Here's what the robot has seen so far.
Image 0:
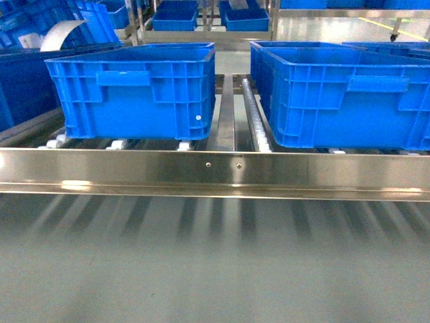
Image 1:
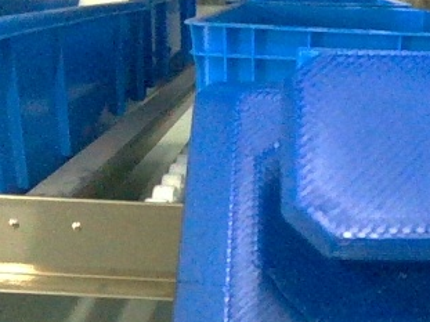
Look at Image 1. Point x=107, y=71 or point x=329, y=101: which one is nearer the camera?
Point x=329, y=101.
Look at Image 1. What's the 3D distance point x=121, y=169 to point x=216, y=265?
59.6 cm.
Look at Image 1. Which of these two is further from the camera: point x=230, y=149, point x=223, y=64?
Point x=223, y=64.
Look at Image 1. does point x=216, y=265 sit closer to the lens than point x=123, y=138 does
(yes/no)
Yes.
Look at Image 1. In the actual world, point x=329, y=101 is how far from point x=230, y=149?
1.4 cm.
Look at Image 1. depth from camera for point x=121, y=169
64.9 cm.
